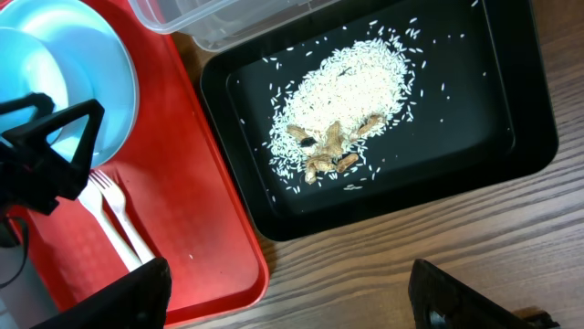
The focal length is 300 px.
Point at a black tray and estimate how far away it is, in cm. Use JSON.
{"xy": [477, 141], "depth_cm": 28.0}
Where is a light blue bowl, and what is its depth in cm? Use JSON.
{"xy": [82, 41], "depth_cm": 31.1}
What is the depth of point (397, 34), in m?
0.270
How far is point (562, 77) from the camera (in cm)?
26.0
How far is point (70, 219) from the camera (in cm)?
37.1
